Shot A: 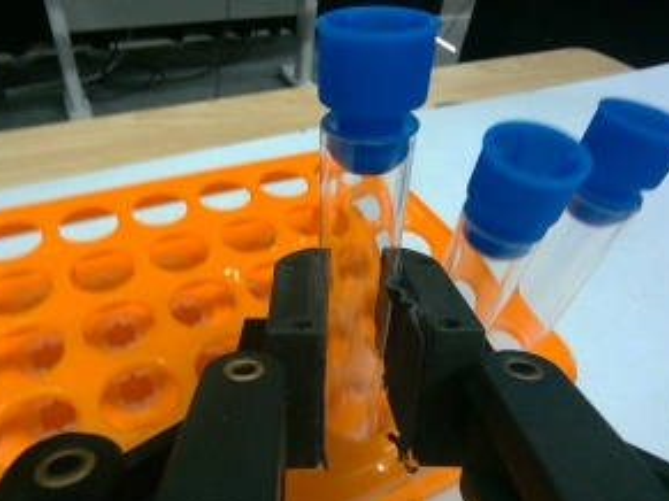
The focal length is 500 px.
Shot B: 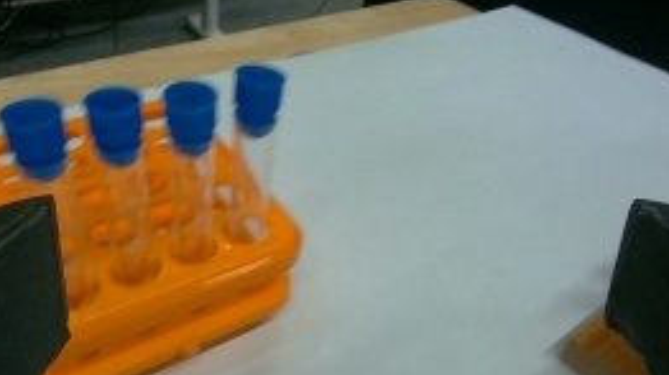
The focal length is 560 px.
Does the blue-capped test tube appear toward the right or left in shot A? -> Right.
